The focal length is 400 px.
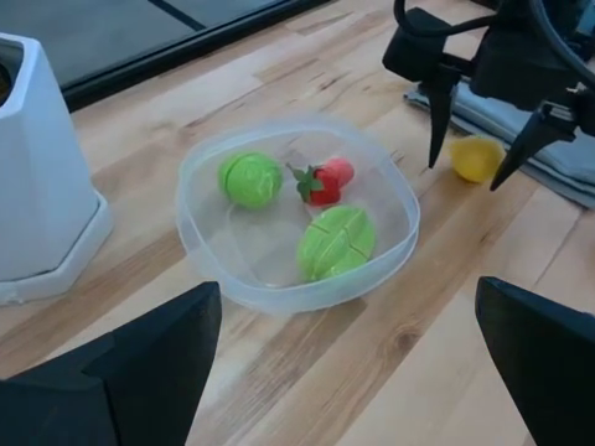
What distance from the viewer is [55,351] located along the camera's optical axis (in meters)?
0.274

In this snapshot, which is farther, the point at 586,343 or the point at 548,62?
the point at 548,62

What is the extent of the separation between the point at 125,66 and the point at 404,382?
435mm

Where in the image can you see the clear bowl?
(398,203)

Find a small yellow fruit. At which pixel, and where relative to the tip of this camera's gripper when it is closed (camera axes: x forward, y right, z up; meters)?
(476, 157), offset (0.261, 0.154, 0.081)

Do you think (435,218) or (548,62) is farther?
(435,218)

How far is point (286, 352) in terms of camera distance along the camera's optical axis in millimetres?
279

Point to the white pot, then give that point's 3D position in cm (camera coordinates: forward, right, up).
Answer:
(1, 174), at (22.3, -16.1, 2.7)

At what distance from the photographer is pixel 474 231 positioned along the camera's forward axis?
0.354 meters

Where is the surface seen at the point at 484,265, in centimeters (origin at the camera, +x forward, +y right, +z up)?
(33.1, 15.7, -3.6)

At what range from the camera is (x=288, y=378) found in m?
0.269

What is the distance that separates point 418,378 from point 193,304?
229mm

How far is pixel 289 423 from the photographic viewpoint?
0.251 metres

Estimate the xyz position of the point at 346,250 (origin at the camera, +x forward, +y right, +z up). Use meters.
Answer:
(0.285, 0.035, -0.020)

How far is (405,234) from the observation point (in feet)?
1.093

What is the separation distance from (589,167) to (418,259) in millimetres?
216

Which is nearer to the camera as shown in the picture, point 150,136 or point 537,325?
point 537,325

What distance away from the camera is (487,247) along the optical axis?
0.343 metres

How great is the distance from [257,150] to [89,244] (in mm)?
156

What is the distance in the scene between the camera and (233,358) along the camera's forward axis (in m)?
0.276

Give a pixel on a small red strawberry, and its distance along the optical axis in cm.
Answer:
(329,180), 34.3 cm
